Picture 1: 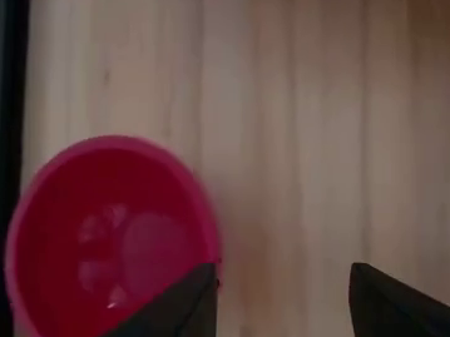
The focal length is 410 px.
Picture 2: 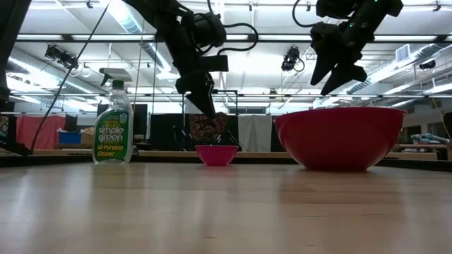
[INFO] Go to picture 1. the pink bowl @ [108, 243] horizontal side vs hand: left
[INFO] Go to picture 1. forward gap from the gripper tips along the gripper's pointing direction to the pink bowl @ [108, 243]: 112 millimetres
